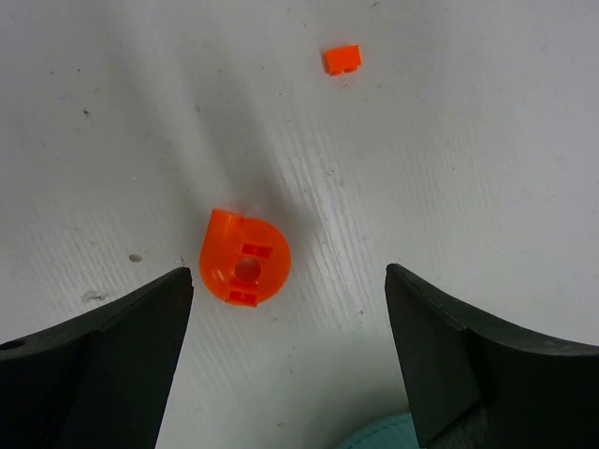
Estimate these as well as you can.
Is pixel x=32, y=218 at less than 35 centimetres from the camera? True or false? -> true
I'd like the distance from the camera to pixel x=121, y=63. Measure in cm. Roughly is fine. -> about 16 centimetres
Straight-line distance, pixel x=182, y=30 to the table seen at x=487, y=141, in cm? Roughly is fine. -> about 17 centimetres
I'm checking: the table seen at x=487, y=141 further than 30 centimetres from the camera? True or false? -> false
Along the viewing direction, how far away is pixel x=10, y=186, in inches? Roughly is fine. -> about 6 inches
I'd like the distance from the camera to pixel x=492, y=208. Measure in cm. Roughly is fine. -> about 22 centimetres
